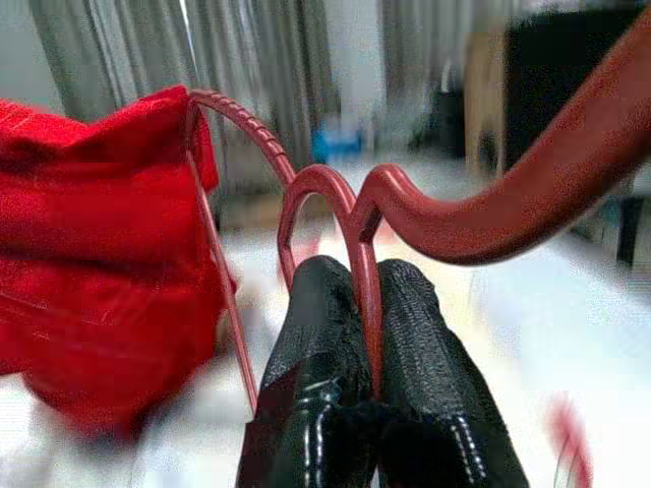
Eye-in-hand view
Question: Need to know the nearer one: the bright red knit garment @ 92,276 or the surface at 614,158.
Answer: the surface at 614,158

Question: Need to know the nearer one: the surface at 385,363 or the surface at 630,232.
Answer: the surface at 385,363

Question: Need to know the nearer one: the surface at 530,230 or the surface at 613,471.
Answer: the surface at 530,230

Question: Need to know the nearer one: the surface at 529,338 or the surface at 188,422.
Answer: the surface at 188,422

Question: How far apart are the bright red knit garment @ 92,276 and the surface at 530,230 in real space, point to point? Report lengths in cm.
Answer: 27.1 cm

